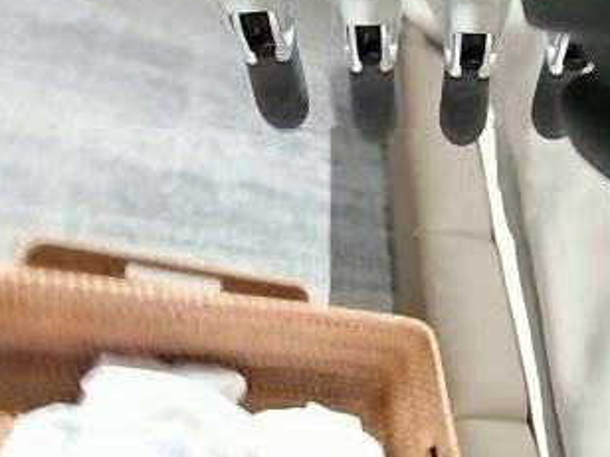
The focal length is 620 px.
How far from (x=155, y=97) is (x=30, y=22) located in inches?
7.67

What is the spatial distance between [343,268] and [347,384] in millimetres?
229

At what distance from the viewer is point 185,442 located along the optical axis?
43.5 centimetres

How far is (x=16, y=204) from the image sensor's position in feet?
2.48

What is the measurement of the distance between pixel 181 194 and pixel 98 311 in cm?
33.8

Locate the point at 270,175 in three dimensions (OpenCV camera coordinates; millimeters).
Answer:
(-45, -73, 882)

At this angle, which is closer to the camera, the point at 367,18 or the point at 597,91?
the point at 597,91

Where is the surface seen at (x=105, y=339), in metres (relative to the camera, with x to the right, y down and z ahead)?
(-0.154, 0.089, 0.521)

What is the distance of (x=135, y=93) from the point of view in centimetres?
91.1

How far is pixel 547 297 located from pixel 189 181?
1.565 feet

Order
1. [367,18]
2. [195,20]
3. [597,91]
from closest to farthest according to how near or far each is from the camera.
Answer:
[597,91]
[367,18]
[195,20]

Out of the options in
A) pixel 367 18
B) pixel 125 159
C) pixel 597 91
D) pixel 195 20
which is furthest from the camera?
pixel 195 20

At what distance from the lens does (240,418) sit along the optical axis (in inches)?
18.51

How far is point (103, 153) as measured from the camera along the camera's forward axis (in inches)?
32.88

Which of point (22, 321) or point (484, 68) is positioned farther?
point (22, 321)

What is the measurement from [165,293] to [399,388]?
0.23 m

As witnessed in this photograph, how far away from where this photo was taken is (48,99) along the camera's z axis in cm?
86.6

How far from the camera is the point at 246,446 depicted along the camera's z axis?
44.7cm

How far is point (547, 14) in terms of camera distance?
0.209ft

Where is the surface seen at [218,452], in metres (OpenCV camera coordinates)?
(-0.058, 0.154, 0.434)

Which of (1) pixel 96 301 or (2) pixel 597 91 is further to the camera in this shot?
(1) pixel 96 301

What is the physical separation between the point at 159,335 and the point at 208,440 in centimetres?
11.5

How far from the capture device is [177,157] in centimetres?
86.0
